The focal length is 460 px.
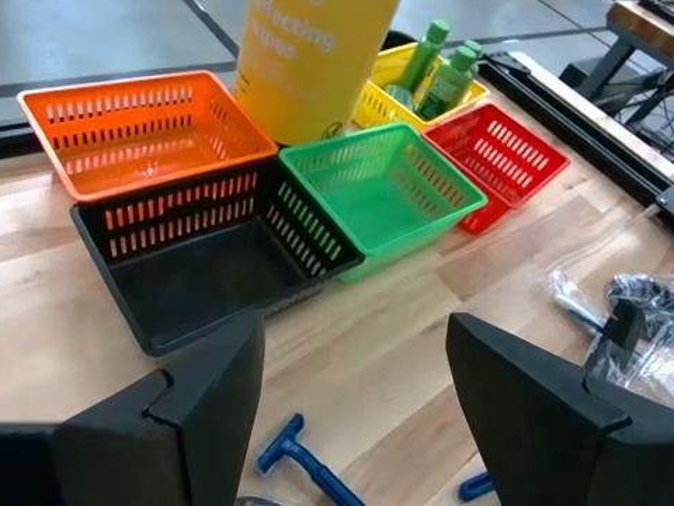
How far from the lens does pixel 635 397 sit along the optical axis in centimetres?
6.7

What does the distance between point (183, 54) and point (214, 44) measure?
207 millimetres

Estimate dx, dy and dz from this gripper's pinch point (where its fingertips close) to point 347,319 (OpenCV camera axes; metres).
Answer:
(0.003, 0.030, 0.235)

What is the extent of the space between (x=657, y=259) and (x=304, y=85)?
0.460m

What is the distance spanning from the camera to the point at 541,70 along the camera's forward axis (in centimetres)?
78.8

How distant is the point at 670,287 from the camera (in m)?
0.496

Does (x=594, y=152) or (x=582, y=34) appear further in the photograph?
(x=582, y=34)

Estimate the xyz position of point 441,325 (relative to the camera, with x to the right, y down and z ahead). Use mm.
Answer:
(84, 58, 371)

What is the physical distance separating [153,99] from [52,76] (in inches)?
66.21

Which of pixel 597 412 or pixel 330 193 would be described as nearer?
pixel 597 412

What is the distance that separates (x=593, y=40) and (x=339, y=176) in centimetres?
464.8

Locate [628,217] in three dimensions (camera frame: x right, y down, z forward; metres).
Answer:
(0.360, -0.044, 0.578)

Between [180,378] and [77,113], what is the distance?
0.343 metres

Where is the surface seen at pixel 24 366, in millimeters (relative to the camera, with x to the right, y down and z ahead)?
(-180, 65, 250)

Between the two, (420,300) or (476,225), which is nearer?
(420,300)

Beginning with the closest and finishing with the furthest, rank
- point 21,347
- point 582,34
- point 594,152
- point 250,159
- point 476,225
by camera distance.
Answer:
point 21,347, point 250,159, point 476,225, point 594,152, point 582,34

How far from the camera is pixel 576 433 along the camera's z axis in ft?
0.205

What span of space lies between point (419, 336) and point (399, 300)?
34mm

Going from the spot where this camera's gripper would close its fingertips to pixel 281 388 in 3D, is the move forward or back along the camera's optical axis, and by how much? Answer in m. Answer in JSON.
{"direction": "forward", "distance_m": 0.183}

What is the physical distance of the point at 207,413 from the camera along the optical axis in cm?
6.6

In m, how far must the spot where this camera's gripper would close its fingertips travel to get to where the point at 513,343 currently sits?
0.037

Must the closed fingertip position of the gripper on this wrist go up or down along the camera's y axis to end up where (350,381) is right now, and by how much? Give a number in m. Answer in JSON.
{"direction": "down", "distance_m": 0.068}

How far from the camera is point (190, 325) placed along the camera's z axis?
0.976 feet

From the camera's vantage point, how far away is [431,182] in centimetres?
43.0

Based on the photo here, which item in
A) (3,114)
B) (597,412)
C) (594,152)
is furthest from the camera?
(3,114)

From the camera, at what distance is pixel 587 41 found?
3992 mm

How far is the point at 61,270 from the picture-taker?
29.3 centimetres
